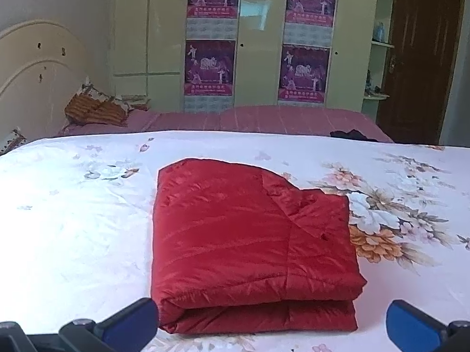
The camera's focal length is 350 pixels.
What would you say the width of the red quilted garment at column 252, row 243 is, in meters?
0.24

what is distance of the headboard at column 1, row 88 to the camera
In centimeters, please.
92

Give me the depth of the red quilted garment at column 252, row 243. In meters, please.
0.37

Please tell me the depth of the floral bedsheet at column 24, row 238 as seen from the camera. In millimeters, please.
428

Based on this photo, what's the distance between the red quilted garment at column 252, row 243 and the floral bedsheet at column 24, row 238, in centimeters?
35

